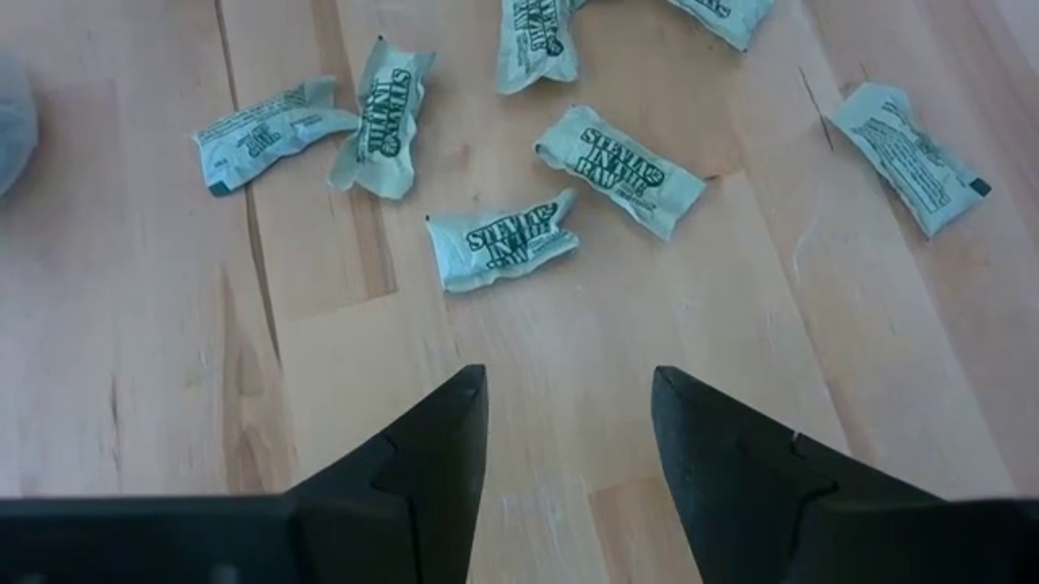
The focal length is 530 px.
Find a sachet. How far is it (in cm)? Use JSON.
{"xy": [502, 244], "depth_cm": 17.3}
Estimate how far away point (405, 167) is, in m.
0.184
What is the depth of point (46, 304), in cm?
17.9
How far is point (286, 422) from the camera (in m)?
0.171
